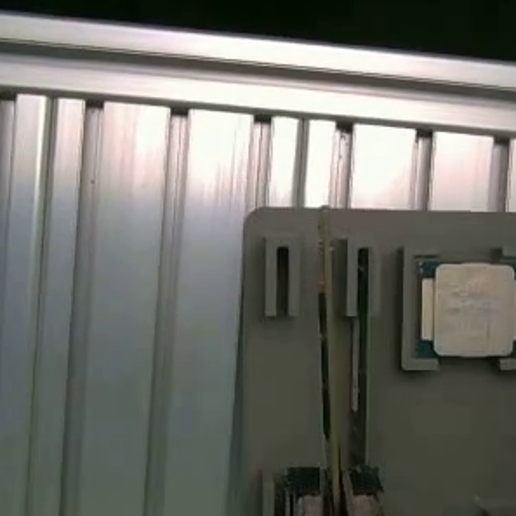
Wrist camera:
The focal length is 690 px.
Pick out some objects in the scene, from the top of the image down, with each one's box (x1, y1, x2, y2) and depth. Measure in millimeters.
1. gray plastic holder: [264, 236, 302, 318], 313 mm
2. gray plastic holder: [337, 238, 382, 318], 302 mm

